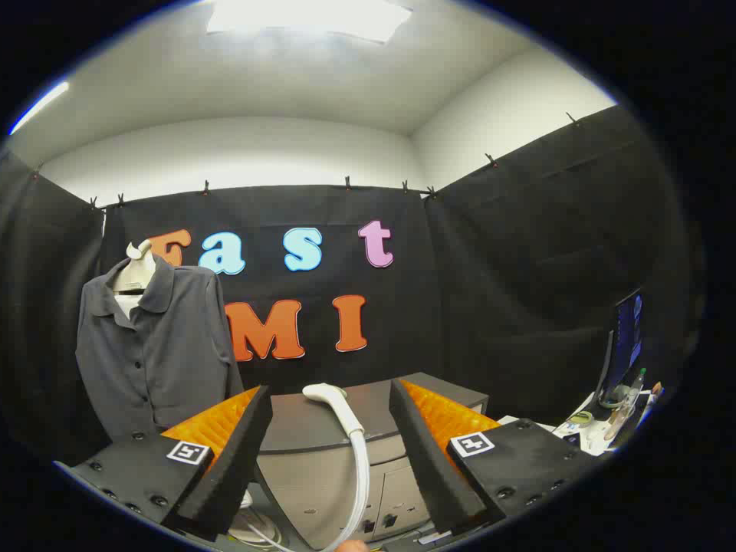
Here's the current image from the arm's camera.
sensor-to-point (303, 301) distance	1140 millimeters
the white plastic steamer handle @ (349, 425)-to-point (205, 120) depth gap	791 millimeters
the grey button-up shirt @ (156, 349) distance from lens	341 millimeters
point (228, 432) distance to camera	72 millimeters
point (295, 294) distance to camera	1131 millimeters
nearest pick (point (399, 157), point (311, 133))	Point (311, 133)
measured depth of point (389, 179)	1635 millimeters
the white plastic steamer handle @ (349, 425) distance from point (228, 432)	370 millimeters
